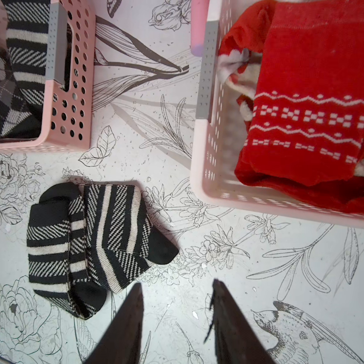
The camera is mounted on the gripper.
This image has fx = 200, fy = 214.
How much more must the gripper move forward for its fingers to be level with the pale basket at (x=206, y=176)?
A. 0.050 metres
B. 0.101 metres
B.
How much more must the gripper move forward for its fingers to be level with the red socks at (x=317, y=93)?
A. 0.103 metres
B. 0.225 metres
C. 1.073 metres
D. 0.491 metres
A.
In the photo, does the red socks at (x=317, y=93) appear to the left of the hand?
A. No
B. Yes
A.
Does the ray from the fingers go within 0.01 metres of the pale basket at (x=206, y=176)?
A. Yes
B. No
B.
